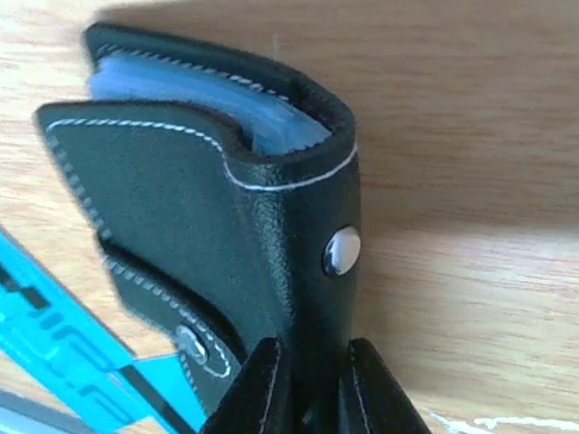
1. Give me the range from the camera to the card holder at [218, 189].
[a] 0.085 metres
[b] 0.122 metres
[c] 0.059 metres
[a]
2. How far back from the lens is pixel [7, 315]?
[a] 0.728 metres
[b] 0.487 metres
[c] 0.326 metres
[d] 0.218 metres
[d]
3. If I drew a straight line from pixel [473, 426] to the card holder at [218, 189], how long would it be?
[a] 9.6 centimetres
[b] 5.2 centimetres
[a]
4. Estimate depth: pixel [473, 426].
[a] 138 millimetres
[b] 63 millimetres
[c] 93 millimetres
[a]
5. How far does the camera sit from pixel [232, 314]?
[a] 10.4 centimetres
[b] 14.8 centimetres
[a]
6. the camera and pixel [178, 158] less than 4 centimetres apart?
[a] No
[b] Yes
[a]
